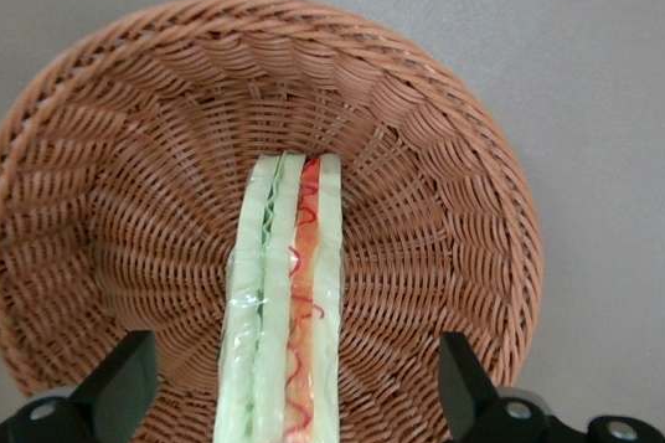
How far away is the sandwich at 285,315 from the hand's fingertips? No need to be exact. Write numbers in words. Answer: forty-six millimetres
